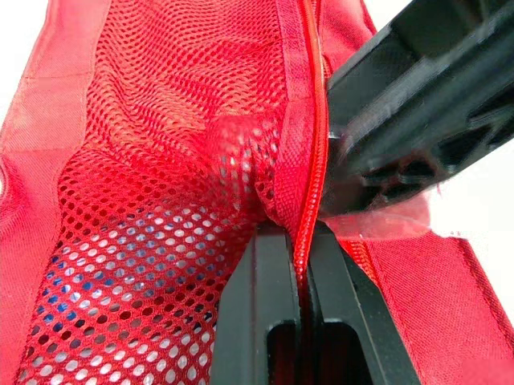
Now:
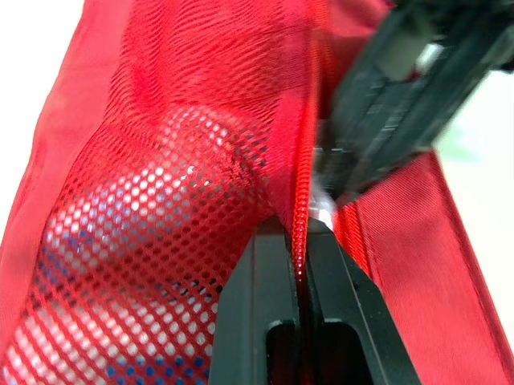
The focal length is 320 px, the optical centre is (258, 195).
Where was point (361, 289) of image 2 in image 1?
on the gripper
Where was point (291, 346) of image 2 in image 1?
on the gripper
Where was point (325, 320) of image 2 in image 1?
on the gripper
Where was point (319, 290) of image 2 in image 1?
on the gripper
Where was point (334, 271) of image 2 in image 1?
on the gripper
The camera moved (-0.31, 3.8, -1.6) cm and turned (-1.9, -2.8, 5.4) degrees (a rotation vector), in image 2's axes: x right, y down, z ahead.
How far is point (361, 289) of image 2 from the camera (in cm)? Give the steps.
In image 1: it moves with the camera, so can't triangulate
Depth by eye ≈ 6.3 cm
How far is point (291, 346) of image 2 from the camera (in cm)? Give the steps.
In image 1: it moves with the camera, so can't triangulate
Depth by eye ≈ 5.9 cm
